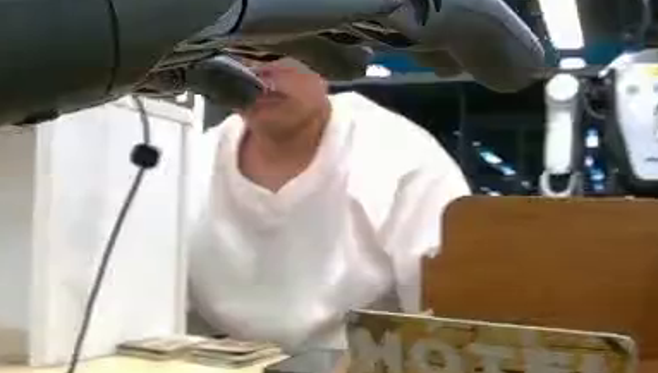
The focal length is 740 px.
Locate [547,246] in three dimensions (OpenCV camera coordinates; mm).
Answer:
(87, 24, 291)

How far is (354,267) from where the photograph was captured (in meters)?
1.001

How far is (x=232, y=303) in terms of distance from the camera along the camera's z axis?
3.488 ft

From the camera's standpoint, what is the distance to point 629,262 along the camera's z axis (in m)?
0.281

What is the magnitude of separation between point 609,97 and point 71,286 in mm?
1790

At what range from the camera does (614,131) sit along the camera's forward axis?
6.722 ft

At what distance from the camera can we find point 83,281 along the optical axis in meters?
0.656

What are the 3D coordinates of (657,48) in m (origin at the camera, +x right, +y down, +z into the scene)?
(0.930, -0.388, 2.078)

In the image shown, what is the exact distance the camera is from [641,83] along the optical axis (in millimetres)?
2007

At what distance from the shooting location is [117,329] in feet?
2.265

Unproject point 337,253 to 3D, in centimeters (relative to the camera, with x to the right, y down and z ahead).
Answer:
(1.2, 9.3, 100.5)

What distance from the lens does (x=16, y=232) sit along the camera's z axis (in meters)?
0.894

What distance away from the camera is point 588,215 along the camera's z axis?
286mm

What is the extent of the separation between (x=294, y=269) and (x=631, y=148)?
132.2 centimetres
